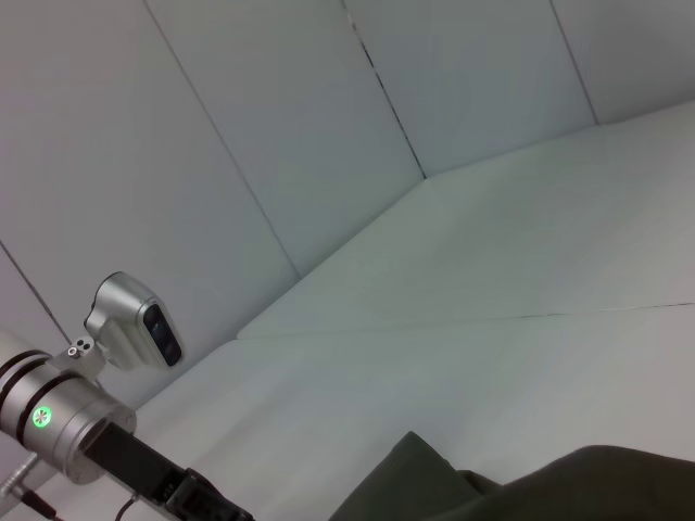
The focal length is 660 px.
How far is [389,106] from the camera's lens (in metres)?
1.38

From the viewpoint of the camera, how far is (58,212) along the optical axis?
951mm

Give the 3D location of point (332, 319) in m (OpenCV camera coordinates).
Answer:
(-0.029, 0.078, 0.902)

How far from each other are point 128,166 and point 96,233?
120 mm

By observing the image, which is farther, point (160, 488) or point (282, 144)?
point (282, 144)

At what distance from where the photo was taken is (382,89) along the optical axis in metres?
1.37

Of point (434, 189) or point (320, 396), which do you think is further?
point (434, 189)

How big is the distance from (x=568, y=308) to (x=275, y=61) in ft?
2.66

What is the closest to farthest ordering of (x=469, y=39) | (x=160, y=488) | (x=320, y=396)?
1. (x=160, y=488)
2. (x=320, y=396)
3. (x=469, y=39)

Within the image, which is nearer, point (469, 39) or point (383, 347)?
point (383, 347)

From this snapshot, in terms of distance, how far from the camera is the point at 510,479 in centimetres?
43.8

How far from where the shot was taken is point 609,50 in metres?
1.03

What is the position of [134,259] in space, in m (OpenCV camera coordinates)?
(-0.337, -0.005, 1.015)

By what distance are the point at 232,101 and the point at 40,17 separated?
320mm

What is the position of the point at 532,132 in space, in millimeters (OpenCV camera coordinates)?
(323, -236, 1196)

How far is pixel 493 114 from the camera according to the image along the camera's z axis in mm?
1225

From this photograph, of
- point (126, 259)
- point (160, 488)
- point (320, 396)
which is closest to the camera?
point (160, 488)

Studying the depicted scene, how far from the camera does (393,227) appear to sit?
119.4 centimetres

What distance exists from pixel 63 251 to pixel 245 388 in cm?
35.0

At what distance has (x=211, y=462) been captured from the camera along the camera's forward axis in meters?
0.69

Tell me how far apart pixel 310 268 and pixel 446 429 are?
727 mm

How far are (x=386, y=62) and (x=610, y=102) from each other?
455 millimetres

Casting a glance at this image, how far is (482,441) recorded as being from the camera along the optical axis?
0.49 m
